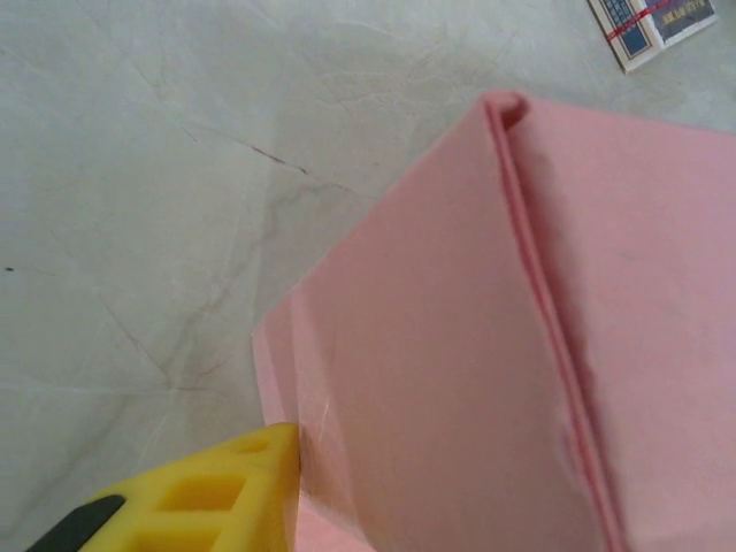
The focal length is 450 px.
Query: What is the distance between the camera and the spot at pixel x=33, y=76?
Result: That's 4.3in.
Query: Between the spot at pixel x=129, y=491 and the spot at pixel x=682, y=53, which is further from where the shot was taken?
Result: The spot at pixel x=682, y=53, it's more distant.
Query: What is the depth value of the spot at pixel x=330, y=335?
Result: Looks like 3.4in.
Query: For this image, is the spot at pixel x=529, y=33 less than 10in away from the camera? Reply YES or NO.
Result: YES
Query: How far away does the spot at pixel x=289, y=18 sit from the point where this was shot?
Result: About 5.6in.
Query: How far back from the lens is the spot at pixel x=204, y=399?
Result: 4.5in, roughly.
